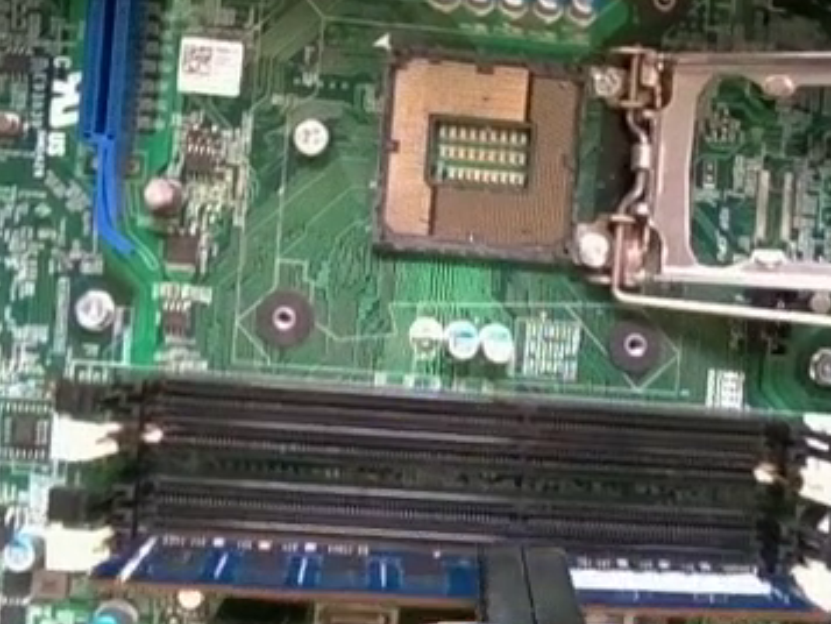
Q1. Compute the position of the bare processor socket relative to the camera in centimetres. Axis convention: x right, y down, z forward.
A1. (0.5, -2.9, 19.4)

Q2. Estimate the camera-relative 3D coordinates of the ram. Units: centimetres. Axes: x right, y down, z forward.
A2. (-3.0, 5.2, 16.8)

